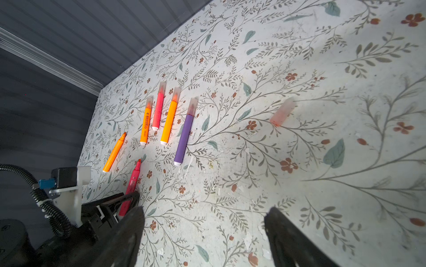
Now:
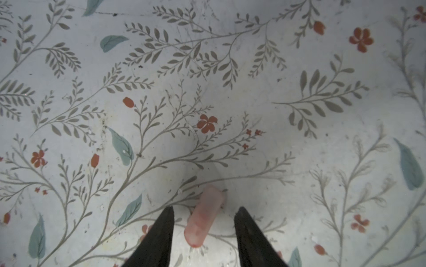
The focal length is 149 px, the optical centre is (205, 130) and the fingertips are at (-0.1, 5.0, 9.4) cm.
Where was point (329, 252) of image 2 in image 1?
[371, 144]
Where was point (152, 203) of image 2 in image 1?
[256, 111]
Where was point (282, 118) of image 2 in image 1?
[340, 70]
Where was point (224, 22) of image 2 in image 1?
[308, 32]
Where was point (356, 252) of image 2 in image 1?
[398, 146]
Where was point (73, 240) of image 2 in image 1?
[218, 125]
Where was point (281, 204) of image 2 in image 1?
[333, 114]
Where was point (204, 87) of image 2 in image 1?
[292, 61]
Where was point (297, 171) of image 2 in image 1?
[348, 96]
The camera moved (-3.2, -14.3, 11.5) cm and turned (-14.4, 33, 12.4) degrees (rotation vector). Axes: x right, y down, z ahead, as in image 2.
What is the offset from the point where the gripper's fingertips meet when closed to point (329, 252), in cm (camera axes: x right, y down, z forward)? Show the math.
Match in image 1: (371, 144)
Lens distortion: small
With the camera's turn undone = (371, 144) rotated by (14.4, -33, -12.4) degrees = (243, 89)
Disparity in y = 89 - 252 = -163 px
Pixels from centre = 89 - 130 = -41 px
Depth = (focal length * move down - pixels from centre * move ahead) / disparity = (149 * (-14.3) - (-41) * 11.5) / (-163) = (-2130.7 - (-471.5)) / (-163) = -1659.2 / (-163) = 10.2 cm
Right of the camera: about 8.6 cm
Down from the camera: about 7.8 cm
Offset = (right, down, depth) - fingertips = (8.6, 7.8, 10.2) - (-0.1, 5.0, 9.4) = (8.7, 2.8, 0.8) cm
Between the fingers? no
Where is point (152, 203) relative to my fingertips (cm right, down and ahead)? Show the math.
Match in image 1: (256, 111)
Lens distortion: small
With the camera's turn undone = (256, 111) rotated by (14.4, -33, -12.4) degrees = (158, 69)
Disparity in y = 69 - 203 = -134 px
Pixels from centre = 69 - 130 = -61 px
Depth = (focal length * move down - pixels from centre * move ahead) / disparity = (149 * (-14.3) - (-61) * 11.5) / (-134) = (-2130.7 - (-701.5)) / (-134) = -1429.2 / (-134) = 10.7 cm
Right of the camera: about -3.7 cm
Down from the camera: about 4.9 cm
Offset = (right, down, depth) - fingertips = (-3.7, 4.9, 10.7) - (-0.1, 5.0, 9.4) = (-3.6, -0.1, 1.3) cm
Between the fingers? maybe
